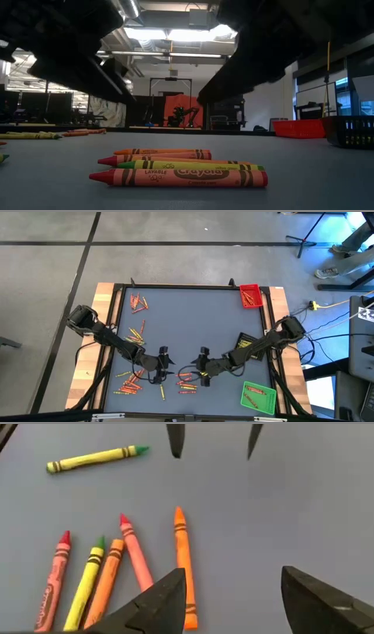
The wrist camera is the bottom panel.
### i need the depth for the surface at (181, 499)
~21.3 centimeters

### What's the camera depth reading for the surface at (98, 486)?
~23.0 centimeters

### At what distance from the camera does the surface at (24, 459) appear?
~26.0 centimeters

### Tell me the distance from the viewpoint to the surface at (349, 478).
~21.0 centimeters

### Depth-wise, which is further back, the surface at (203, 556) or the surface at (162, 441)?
the surface at (162, 441)

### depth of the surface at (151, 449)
~25.1 centimeters

